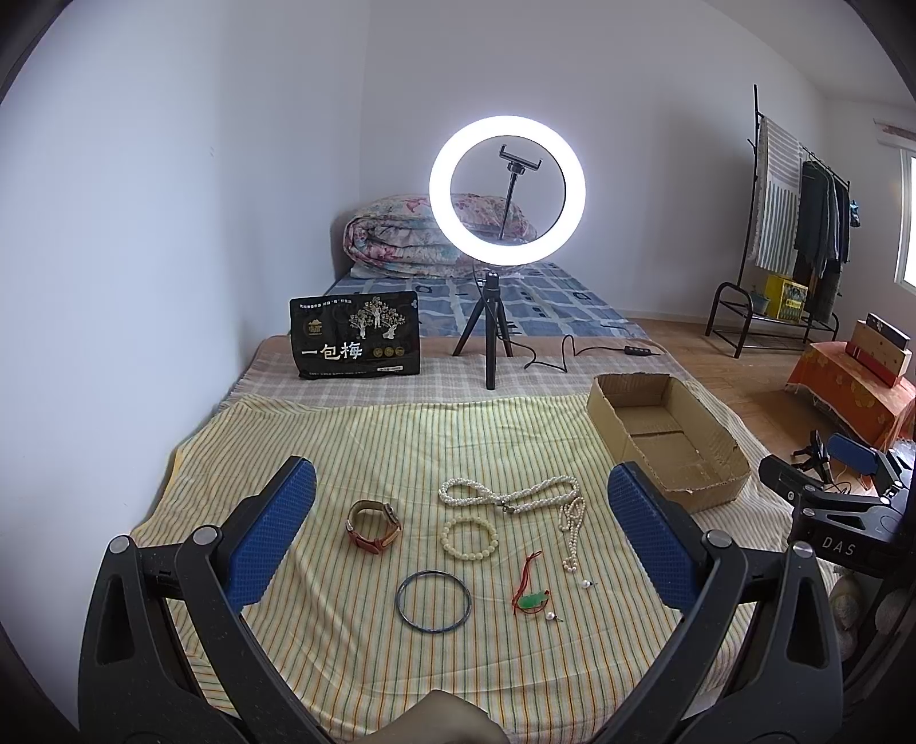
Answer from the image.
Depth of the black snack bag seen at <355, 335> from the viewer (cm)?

61cm

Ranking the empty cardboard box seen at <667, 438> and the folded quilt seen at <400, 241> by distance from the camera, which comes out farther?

The folded quilt

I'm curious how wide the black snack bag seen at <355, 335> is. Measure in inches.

6in

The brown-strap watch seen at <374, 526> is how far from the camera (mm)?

348mm

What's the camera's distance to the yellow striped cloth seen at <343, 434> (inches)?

19in

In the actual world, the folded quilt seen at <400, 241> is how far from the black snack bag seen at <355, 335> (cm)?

76cm

